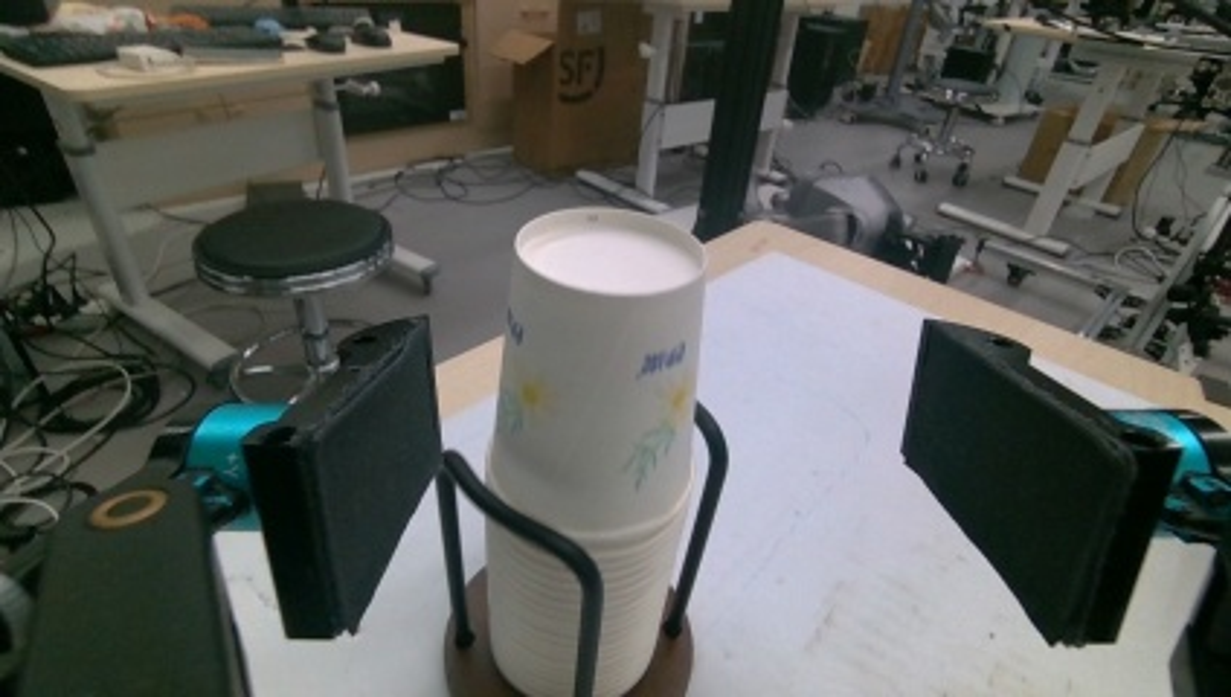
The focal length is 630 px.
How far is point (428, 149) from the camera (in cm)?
258.9
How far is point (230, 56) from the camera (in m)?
1.134
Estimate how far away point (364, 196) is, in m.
2.270
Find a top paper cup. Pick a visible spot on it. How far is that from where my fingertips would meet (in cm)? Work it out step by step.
Where the fingertips would meet: pixel (673, 382), depth ≈ 11.2 cm
Top paper cup: pixel (590, 442), depth ≈ 17.3 cm
Forward = object depth − fingertip depth = 17.3 − 11.2 = 6.1 cm
Right of the fingertips ≈ -1.7 cm
Down from the fingertips ≈ 2.0 cm
Distance = √(forward² + right² + down²) = √(6.1² + (-1.7)² + 2.0²) = 6.6 cm
